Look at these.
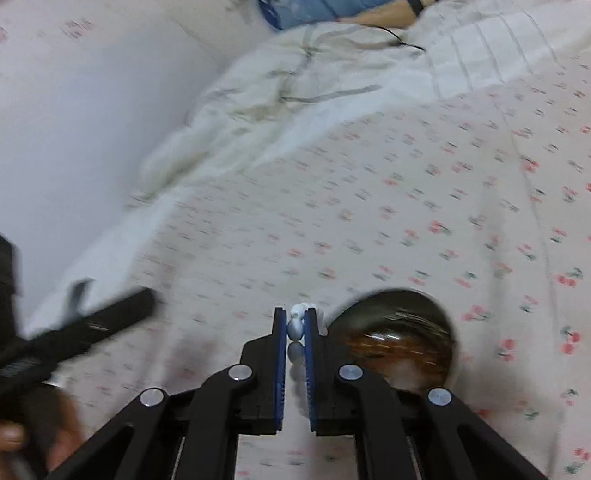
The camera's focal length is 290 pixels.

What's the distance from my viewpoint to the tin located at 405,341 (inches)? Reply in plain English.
6.3 in.
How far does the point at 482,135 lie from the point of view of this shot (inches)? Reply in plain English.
It's roughly 9.1 in from the lens.
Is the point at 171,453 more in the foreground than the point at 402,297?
Yes
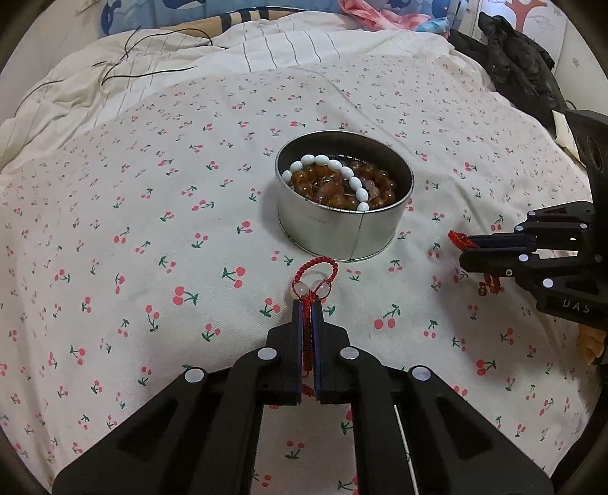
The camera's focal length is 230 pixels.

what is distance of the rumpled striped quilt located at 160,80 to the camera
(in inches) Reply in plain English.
About 13.2 in from the camera.
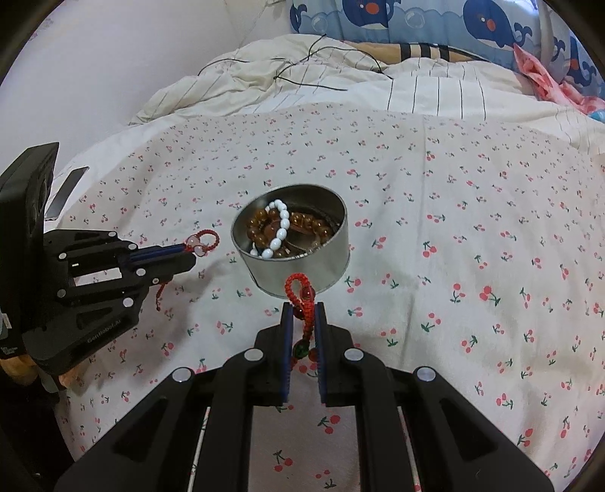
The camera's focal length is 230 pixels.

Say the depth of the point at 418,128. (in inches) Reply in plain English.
Its depth is about 11.3 in.
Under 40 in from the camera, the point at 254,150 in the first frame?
Yes
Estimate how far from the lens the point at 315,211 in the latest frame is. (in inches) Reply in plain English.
Estimated at 8.4 in.
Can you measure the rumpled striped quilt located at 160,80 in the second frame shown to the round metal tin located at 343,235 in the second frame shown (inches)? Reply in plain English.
The distance is about 20.6 in.
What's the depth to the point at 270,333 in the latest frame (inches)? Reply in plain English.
Close to 3.6 in.
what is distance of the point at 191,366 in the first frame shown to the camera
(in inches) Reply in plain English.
It's about 11.9 in away.
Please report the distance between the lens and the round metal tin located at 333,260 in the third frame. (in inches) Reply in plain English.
Depth: 7.0 in.
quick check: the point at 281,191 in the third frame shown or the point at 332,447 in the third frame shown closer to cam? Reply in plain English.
The point at 332,447 in the third frame shown, I think.
